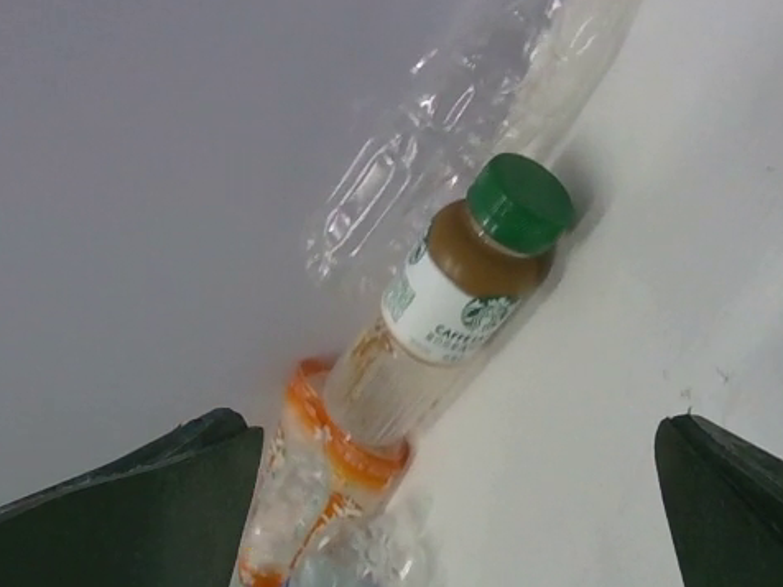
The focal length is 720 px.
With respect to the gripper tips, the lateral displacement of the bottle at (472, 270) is 4 millimeters right.
